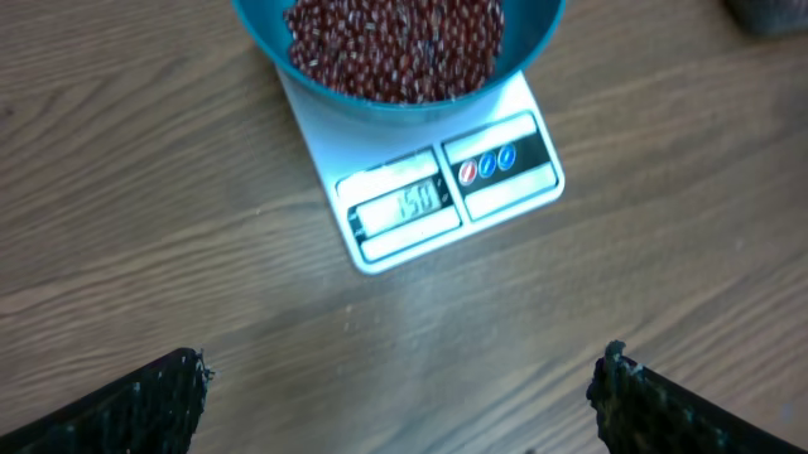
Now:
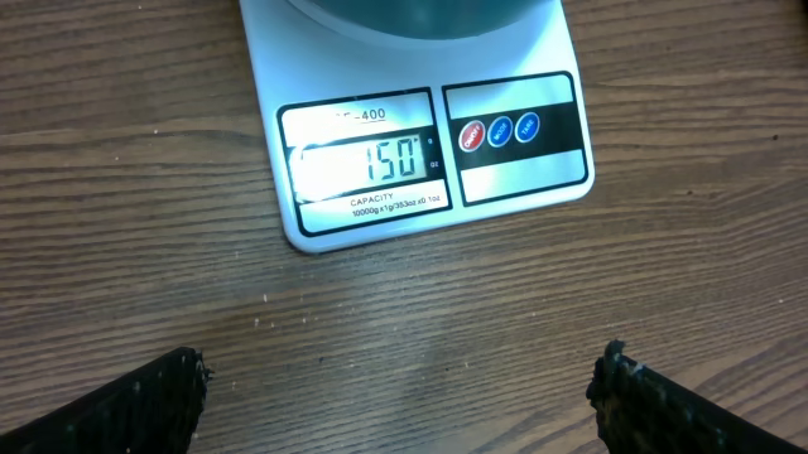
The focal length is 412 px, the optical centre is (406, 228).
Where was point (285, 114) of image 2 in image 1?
[340, 184]
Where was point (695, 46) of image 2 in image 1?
[632, 58]
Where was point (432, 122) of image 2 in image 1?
[438, 169]
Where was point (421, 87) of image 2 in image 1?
[426, 146]
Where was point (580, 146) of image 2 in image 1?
[548, 161]
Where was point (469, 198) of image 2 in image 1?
[473, 216]
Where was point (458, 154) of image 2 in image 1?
[460, 187]
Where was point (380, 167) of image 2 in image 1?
[408, 207]
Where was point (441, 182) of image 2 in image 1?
[452, 208]
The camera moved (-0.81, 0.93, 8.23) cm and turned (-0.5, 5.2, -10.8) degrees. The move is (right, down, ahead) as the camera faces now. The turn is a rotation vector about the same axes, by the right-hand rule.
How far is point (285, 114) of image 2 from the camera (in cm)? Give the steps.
Match in image 1: (340, 184)
Lens distortion: small
Without the rotation = (340, 184) rotated by (0.5, -5.2, 10.8) degrees = (311, 164)
Parallax in y = 164 - 114 = 50 px
Pixels from centre = 164 - 228 = -64 px
Depth = (focal length * move down - pixels from centre * move ahead) / parallax = (412 * 0.93 - (-64) * 8.23) / 50 = (383.16 - (-526.72)) / 50 = 909.88 / 50 = 18.2 cm
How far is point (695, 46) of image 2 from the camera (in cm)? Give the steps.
Match in image 1: (632, 58)
Lens distortion: small
Without the rotation = (632, 58) rotated by (0.5, -5.2, 10.8) degrees = (613, 102)
Parallax in x = 613 - 695 = -82 px
Pixels from centre = 613 - 406 = 207 px
Depth = (focal length * move right - pixels from centre * move ahead) / parallax = (412 * (-0.81) - 207 * 8.23) / (-82) = (-333.72 - 1703.61) / (-82) = -2037.33 / (-82) = 24.8 cm
